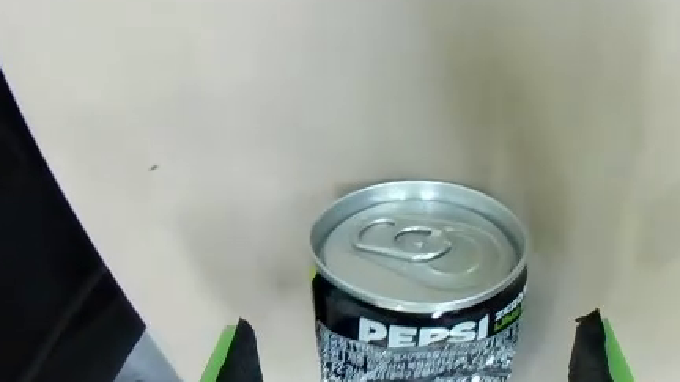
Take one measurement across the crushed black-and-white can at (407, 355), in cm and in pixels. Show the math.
True span ≈ 4.5 cm
Opposite edges: (318, 355), (513, 355)
Span in the image = 513 - 318 = 195 px
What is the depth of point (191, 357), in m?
0.207
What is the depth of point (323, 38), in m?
0.138
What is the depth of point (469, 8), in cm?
12.7
